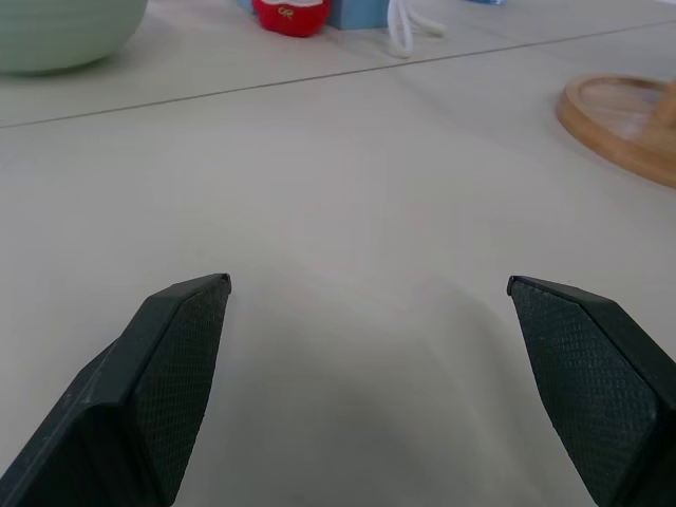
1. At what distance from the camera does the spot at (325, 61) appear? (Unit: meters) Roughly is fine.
Roughly 0.27 meters from the viewpoint.
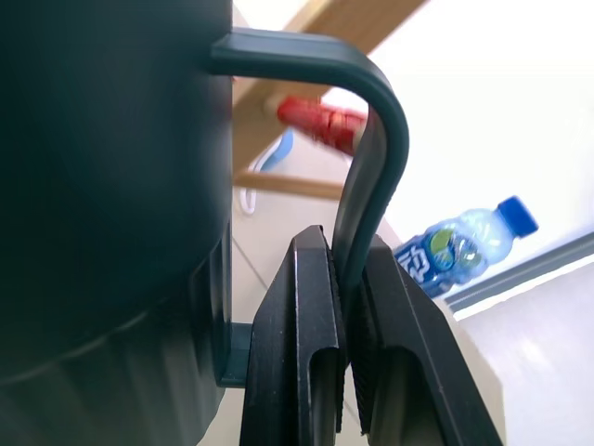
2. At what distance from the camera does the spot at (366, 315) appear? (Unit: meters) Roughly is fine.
Roughly 0.06 meters from the viewpoint.
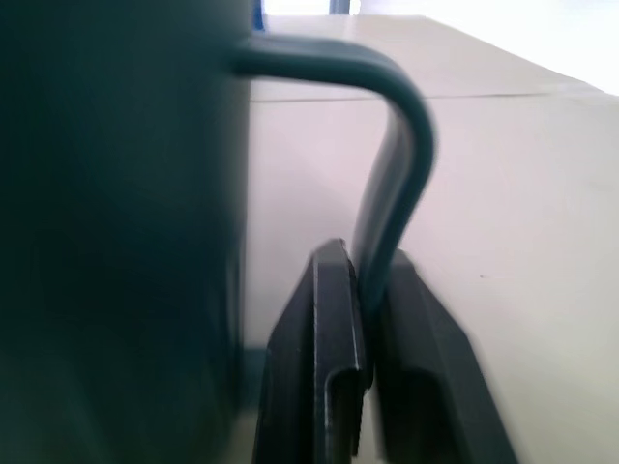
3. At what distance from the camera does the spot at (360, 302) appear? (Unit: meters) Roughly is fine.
Roughly 0.07 meters from the viewpoint.
